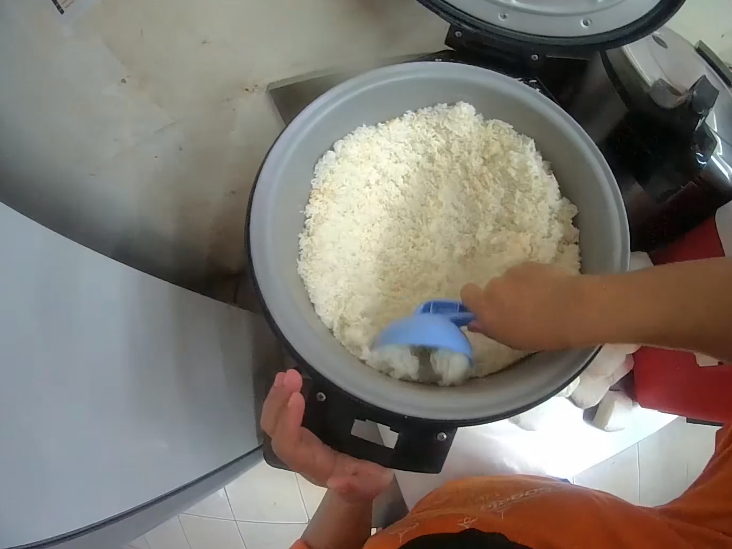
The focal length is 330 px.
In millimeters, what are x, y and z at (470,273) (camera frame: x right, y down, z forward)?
(133, -1, 411)

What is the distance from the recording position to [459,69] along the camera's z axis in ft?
1.007

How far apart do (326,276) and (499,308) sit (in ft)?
0.597

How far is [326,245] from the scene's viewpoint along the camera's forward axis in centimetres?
36.9

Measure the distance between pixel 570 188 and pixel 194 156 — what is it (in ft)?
2.317

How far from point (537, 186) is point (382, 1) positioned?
14.07 inches

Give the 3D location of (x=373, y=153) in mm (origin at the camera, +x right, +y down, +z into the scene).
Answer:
(7, -149, 387)

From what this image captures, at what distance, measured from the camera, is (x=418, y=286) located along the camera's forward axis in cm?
42.7

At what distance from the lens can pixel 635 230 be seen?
0.364 metres

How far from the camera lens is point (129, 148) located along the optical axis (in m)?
0.551

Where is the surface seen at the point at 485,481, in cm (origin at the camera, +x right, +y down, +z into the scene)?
(14.2, 26.2, 33.5)

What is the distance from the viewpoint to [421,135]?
0.381 metres

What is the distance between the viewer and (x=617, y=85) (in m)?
0.299

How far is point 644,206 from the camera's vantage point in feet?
1.106

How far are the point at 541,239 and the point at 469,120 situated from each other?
6.59 inches

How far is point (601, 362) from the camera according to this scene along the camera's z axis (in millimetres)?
442
